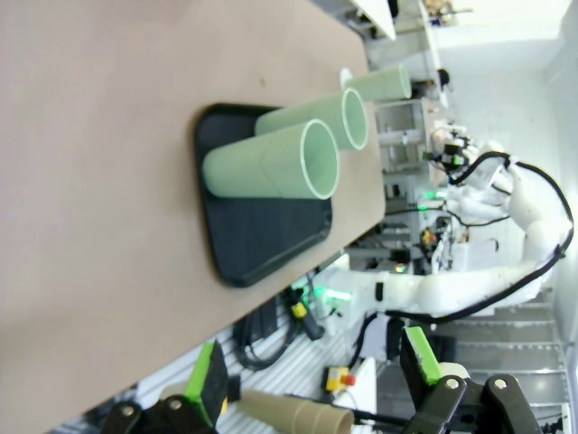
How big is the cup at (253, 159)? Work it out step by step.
Physical span ≈ 17.1 cm
Endpoints: (204, 159), (339, 159)
Span in pixels = 339 - 204 = 135 px
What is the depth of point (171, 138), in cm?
37.4
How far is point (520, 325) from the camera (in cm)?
374.7
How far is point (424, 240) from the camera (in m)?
2.106
